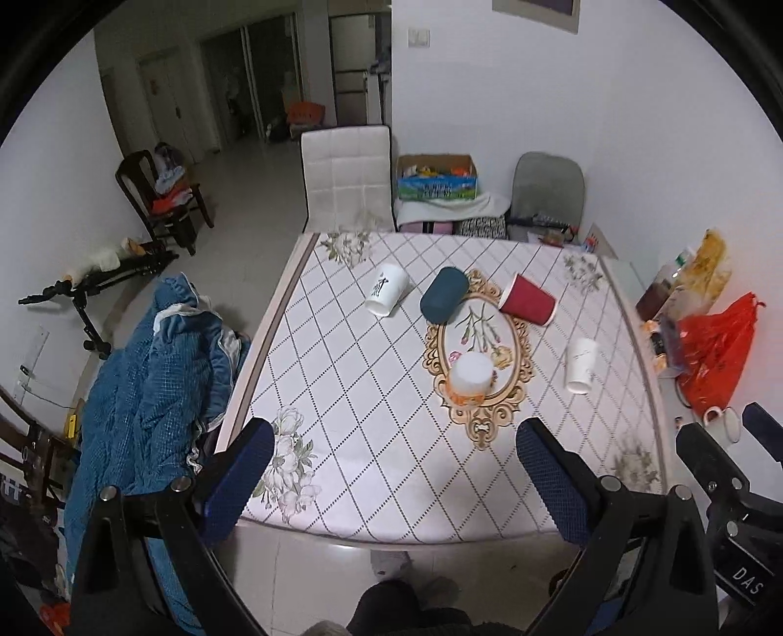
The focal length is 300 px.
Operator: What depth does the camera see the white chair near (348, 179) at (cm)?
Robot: The white chair near (348, 179) is at a depth of 123.3 cm.
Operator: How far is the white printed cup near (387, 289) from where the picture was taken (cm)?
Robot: Looking through the camera, the white printed cup near (387, 289) is about 57.9 cm away.
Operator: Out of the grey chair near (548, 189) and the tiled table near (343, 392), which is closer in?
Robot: Depth-wise, of the grey chair near (548, 189) and the tiled table near (343, 392), the nearer is the tiled table.
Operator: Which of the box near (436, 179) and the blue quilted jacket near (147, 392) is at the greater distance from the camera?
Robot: Given the box near (436, 179) and the blue quilted jacket near (147, 392), the farther one from the lens is the box.
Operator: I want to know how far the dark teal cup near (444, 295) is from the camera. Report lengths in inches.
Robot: The depth of the dark teal cup near (444, 295) is 22.3 in.
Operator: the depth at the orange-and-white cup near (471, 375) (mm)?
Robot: The orange-and-white cup near (471, 375) appears at a camera distance of 427 mm.
